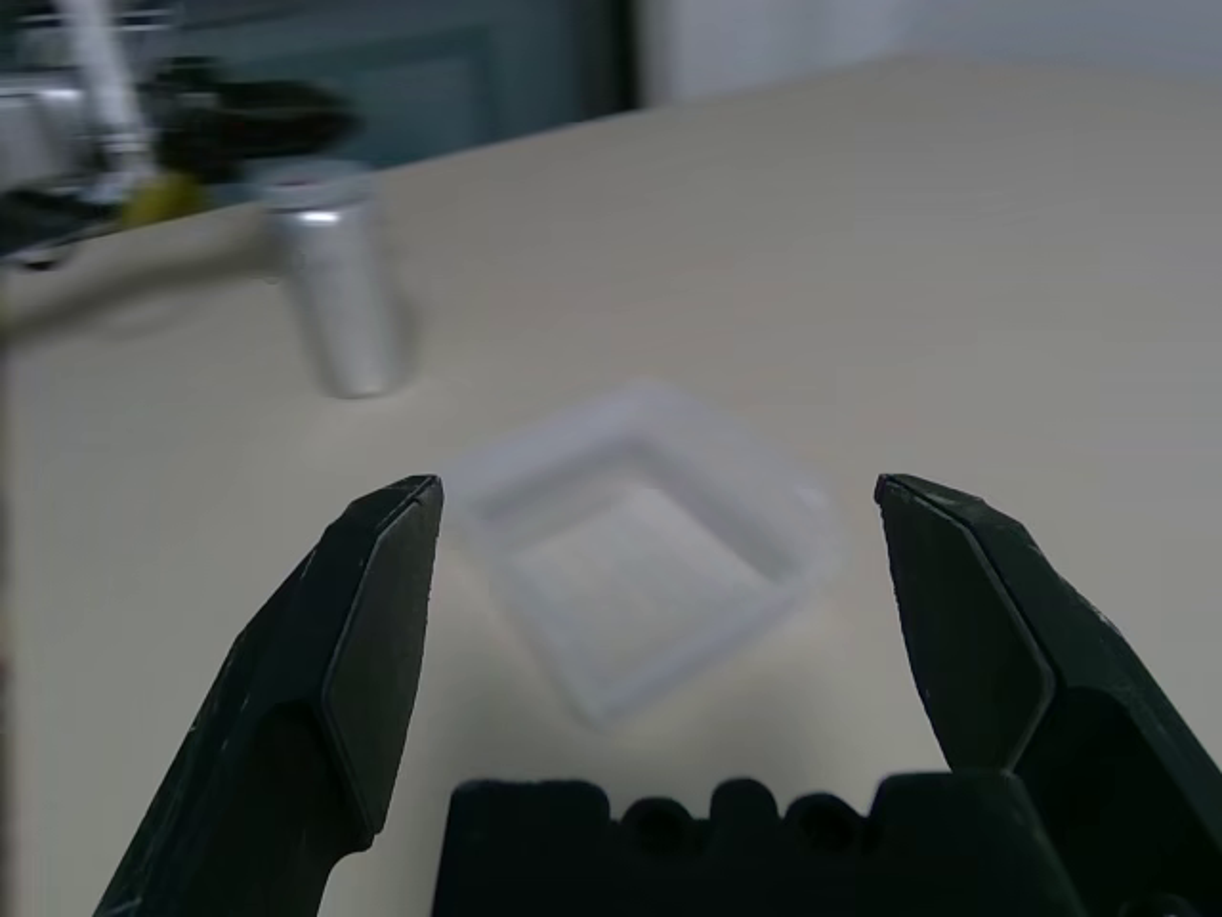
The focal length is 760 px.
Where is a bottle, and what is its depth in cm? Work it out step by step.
Location: (316, 199)
Endpoints: (307, 161), (369, 396)
Size in pixels = √((369 − 307)² + (396 − 161)²) = 243 px
True size ≈ 12.5 cm
Distance = focal length × true size ÷ size in pixels = 760 × 12.5 ÷ 243 = 39.1 cm
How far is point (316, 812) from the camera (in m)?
0.079
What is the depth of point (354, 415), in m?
0.409
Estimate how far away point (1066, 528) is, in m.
0.281
